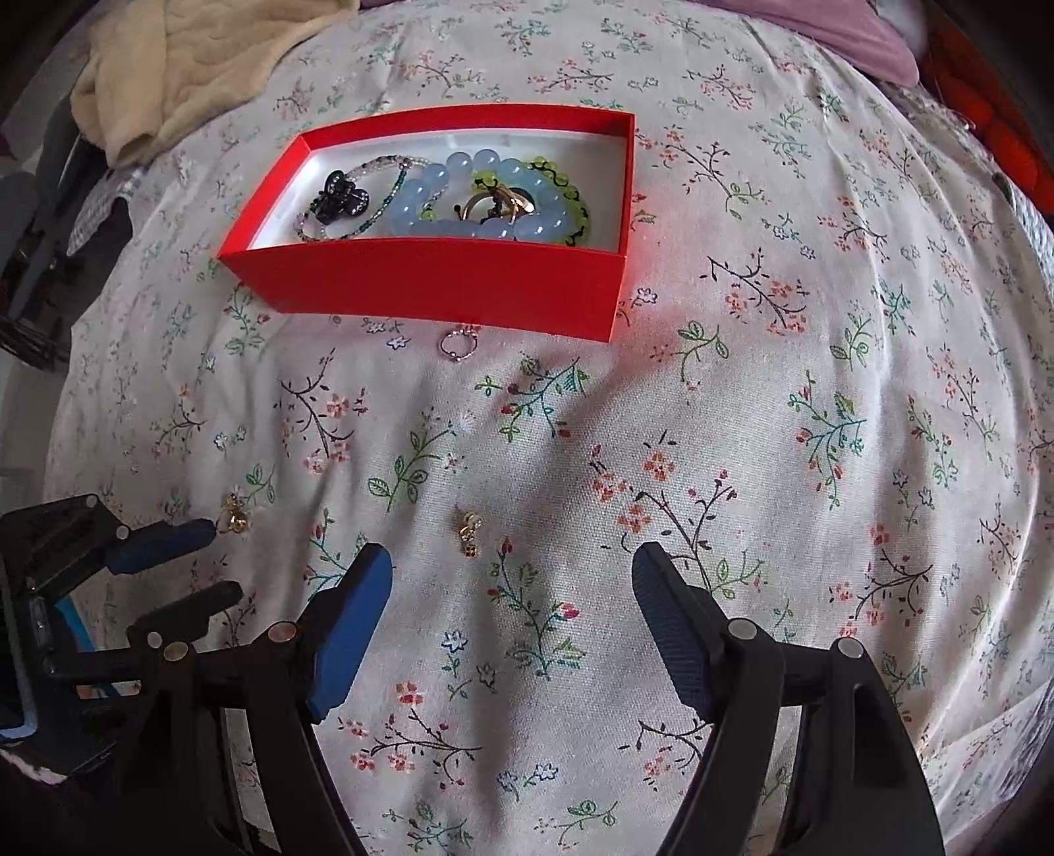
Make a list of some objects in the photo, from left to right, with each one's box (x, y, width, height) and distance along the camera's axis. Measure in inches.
gold earring: [217, 493, 32, 41], 6.4 in
red box: [218, 103, 416, 239], 5.3 in
thin beaded bracelet: [294, 155, 147, 87], 5.6 in
black hair clip: [309, 170, 61, 56], 5.7 in
gold earring: [458, 512, 26, 46], 5.9 in
gold ring: [458, 186, 77, 38], 5.0 in

